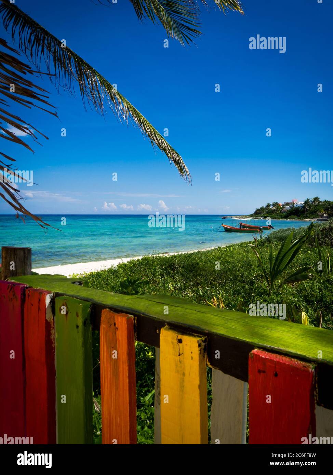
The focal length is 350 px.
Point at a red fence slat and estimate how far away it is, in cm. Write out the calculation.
Position in the image: (40, 366)
Opposite edges: (37, 289), (41, 442)
Apparent size = sqrt((41 - 37)^2 + (442 - 289)^2) = 153 px
Physical size: about 42.4 cm
Depth = focal length * physical size / apparent size = 350 * 42.4 / 153 = 97.0 cm
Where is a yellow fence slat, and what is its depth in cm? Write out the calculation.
Position in the image: (183, 388)
Opposite edges: (180, 334), (185, 443)
Apparent size = sqrt((185 - 180)^2 + (443 - 334)^2) = 109 px
Physical size: about 24.7 cm
Depth = focal length * physical size / apparent size = 350 * 24.7 / 109 = 79.3 cm
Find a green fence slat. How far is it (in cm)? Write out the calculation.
Position in the image: (74, 372)
Opposite edges: (72, 298), (75, 443)
Apparent size = sqrt((75 - 72)^2 + (443 - 298)^2) = 145 px
Physical size: about 38.4 cm
Depth = focal length * physical size / apparent size = 350 * 38.4 / 145 = 92.7 cm
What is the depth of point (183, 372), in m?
0.793
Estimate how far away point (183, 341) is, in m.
0.791
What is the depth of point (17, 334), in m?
1.015
